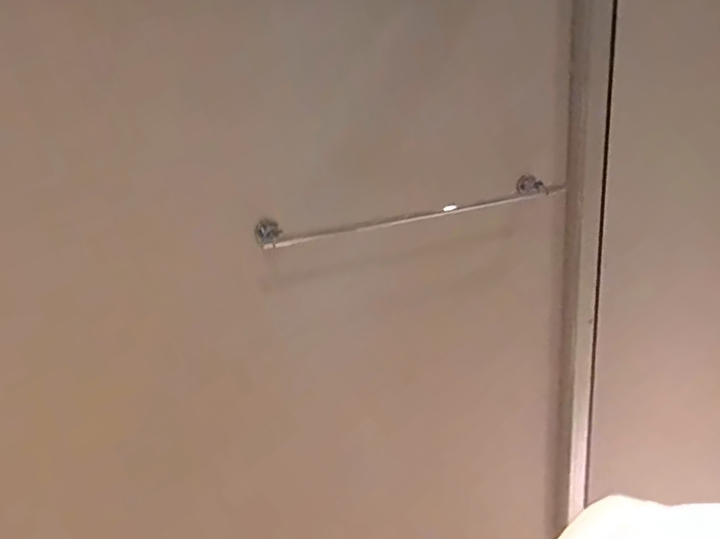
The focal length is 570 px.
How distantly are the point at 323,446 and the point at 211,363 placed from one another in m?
0.239

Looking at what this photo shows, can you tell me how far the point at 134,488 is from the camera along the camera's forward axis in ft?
3.122

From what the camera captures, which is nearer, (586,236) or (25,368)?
(25,368)

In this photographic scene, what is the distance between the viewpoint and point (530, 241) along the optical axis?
105.4 centimetres

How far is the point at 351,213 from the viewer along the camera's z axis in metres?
1.427

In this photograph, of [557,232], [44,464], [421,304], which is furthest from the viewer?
[421,304]

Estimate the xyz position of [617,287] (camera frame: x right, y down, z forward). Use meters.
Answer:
(0.455, 0.032, 1.000)

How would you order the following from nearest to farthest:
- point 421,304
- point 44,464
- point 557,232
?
point 44,464
point 557,232
point 421,304

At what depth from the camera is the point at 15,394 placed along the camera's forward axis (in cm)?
93.8

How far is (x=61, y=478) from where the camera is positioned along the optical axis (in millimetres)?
928

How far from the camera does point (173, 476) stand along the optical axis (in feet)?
3.155

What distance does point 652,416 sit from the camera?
105.7cm

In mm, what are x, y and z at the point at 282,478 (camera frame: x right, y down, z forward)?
(-131, 355, 959)

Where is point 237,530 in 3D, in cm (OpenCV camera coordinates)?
(-20.6, 43.9, 95.1)

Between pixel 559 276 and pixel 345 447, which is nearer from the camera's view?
pixel 345 447

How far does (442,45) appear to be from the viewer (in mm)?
1105

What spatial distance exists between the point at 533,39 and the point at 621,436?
0.774 metres

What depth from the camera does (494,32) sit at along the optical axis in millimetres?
1004

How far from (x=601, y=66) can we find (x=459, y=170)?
340mm

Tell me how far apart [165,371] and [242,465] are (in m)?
0.211

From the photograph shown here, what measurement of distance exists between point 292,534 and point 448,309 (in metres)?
0.514

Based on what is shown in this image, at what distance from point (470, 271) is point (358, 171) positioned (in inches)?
16.33

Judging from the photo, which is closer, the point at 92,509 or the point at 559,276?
the point at 92,509
